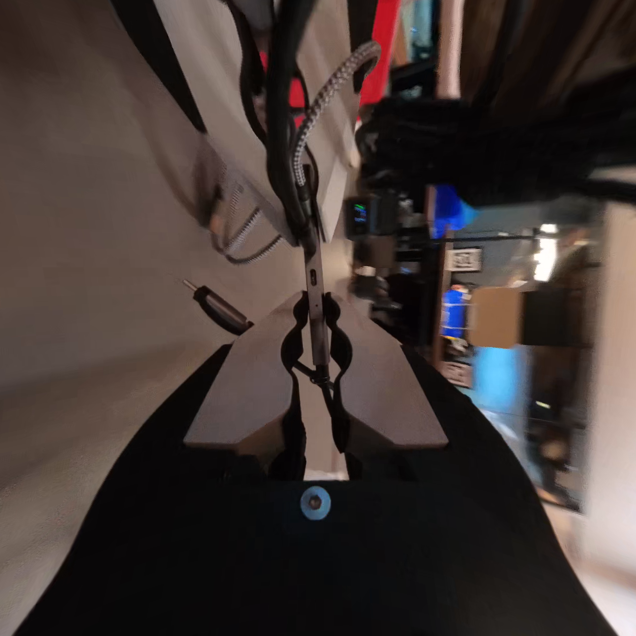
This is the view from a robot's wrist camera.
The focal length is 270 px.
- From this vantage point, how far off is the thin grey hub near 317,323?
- 13 cm.
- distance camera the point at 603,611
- 284 cm.
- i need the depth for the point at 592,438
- 294 cm.
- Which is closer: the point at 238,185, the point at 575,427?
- The point at 238,185.
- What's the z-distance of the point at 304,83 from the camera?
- 10 cm.
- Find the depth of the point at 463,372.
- 251 cm.
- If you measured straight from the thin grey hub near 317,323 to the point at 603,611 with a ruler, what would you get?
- 513 cm.
